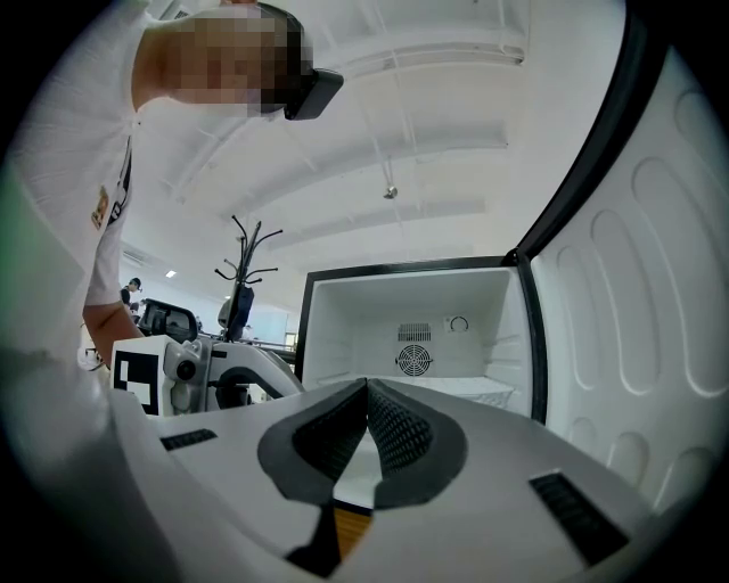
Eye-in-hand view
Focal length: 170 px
With the gripper opened to 0.15 metres, will the round fan vent fit between the fingers?
Yes
Please report the distance between the lens and the round fan vent. No need to be exact.
0.45 metres
